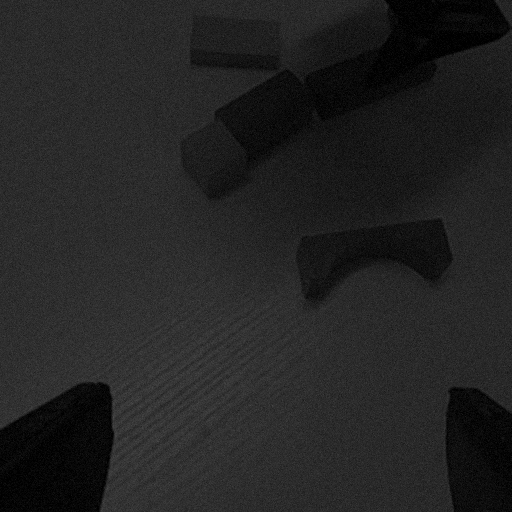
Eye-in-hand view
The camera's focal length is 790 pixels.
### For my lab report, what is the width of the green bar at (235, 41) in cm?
3 cm

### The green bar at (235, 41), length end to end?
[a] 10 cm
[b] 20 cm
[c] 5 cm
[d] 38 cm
c

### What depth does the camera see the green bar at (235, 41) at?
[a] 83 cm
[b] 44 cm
b

